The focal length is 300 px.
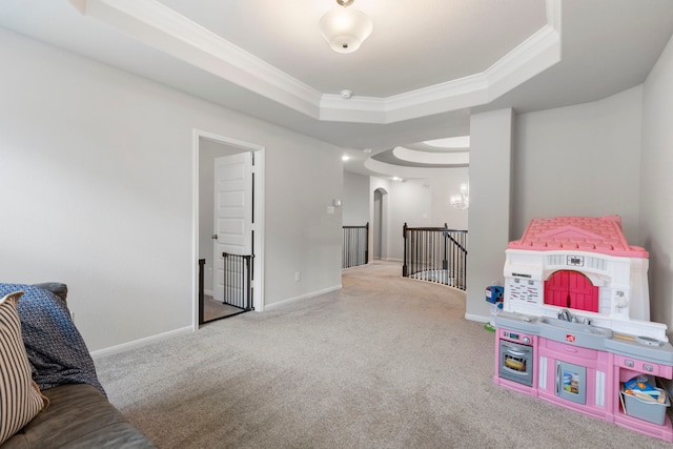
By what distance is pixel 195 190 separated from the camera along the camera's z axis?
328 centimetres

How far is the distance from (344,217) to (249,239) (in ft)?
15.7

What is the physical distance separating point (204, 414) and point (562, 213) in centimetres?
406

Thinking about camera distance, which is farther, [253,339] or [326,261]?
[326,261]

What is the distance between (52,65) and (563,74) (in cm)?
427

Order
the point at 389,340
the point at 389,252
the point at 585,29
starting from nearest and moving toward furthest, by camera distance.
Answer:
1. the point at 585,29
2. the point at 389,340
3. the point at 389,252

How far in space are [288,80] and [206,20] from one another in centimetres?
111

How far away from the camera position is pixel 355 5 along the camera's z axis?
2.31 meters

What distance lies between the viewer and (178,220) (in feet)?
10.4

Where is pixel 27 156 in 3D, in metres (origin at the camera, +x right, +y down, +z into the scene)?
(-2.30, -0.51, 2.28)

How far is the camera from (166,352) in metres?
2.74

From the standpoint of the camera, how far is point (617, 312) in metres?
2.01

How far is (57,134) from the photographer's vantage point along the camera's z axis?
7.87 ft

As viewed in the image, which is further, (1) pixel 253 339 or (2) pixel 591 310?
(1) pixel 253 339

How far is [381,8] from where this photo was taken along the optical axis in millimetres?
2328

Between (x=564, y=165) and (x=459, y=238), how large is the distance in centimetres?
440

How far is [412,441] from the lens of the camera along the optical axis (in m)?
1.67

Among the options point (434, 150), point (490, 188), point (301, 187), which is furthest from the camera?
point (434, 150)

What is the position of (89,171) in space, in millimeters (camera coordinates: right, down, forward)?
(-2076, -443, 2566)

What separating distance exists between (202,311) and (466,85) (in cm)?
403

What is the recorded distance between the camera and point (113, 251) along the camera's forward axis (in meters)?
2.70

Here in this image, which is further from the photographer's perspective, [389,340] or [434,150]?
[434,150]

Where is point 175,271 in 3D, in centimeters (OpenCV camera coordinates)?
(-167, 49, 315)
